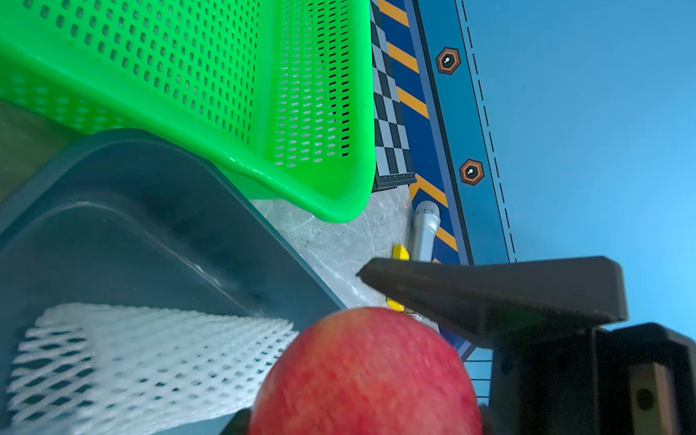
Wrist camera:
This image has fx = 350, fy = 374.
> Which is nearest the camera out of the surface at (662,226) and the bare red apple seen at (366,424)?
bare red apple seen at (366,424)
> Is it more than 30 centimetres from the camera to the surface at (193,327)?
Nope
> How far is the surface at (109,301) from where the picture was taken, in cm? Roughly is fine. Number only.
19
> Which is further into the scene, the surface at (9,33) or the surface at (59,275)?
surface at (59,275)
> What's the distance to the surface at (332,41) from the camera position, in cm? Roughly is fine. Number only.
33
